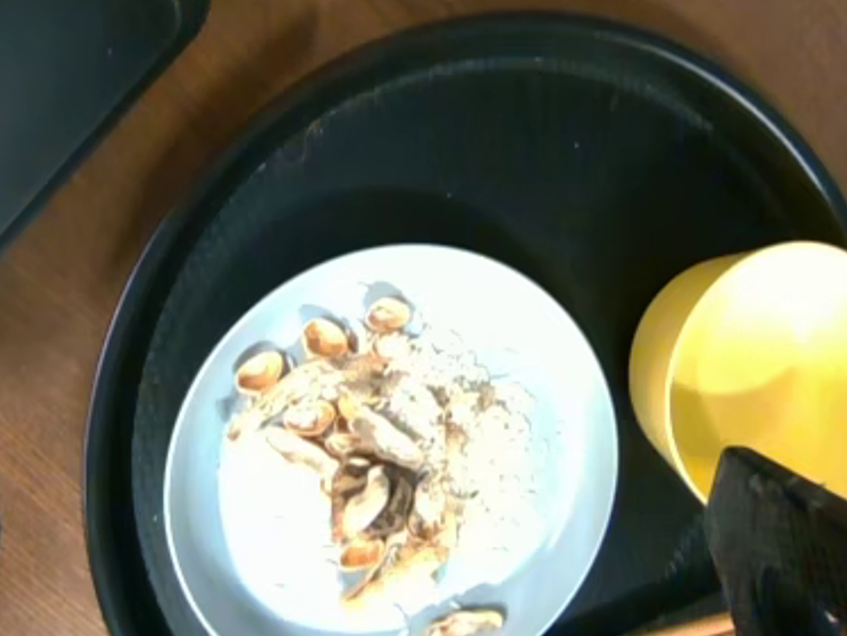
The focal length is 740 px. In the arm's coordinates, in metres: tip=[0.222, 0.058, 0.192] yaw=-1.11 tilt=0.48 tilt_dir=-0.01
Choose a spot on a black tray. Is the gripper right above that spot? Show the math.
Black tray: at (534, 139)
Going straight down, the gripper lands at: (236, 300)
Gap right in the picture ≈ 0.126 m
Gap up in the picture ≈ 0.068 m
Picture right, in the arm's axes = (cos(yaw), sin(yaw)) = (cos(-1.11), sin(-1.11)) = (0.445, -0.896)
Picture up, in the arm's axes = (-sin(yaw), cos(yaw)) = (0.896, 0.445)
Move = gap right * picture right + gap up * picture up = 0.126 * (0.445, -0.896) + 0.068 * (0.896, 0.445) = (0.117, -0.083) m
Goal = tip + move = (0.222, 0.058) + (0.117, -0.083) = (0.339, -0.025) m
Length of the move = sqrt(0.117^2 + (-0.083)^2) = 0.143 m
Lined up (within 0.02 m)? 0.143 >= 0.02, so no
